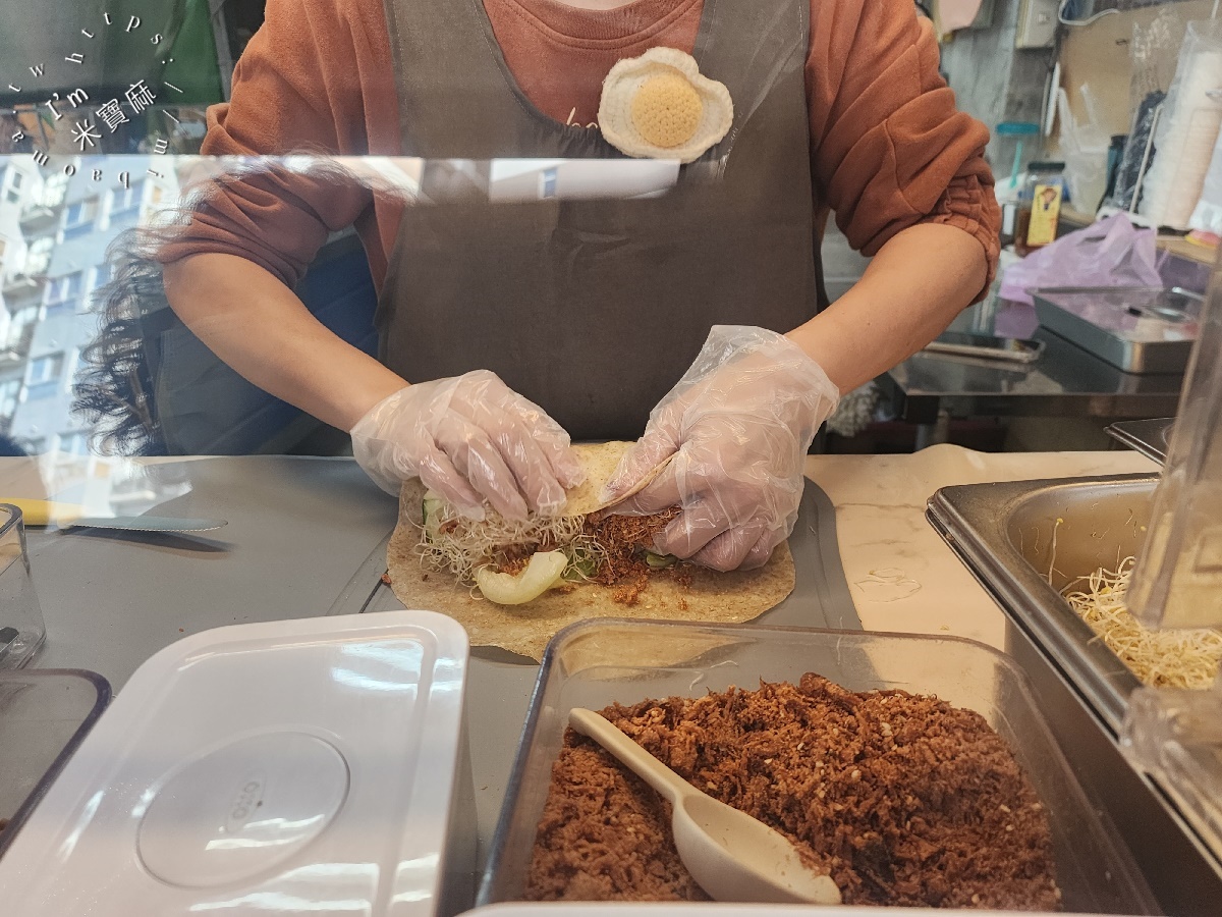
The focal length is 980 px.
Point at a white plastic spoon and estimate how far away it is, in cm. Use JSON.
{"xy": [717, 831], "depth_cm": 35.8}
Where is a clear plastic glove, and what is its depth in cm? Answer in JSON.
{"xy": [729, 447], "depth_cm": 55.7}
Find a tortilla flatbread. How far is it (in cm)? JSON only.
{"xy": [585, 597], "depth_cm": 57.1}
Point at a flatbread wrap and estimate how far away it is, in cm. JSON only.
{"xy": [586, 563], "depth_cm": 58.9}
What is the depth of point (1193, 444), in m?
0.29
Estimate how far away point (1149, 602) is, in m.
0.30
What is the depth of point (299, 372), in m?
0.58
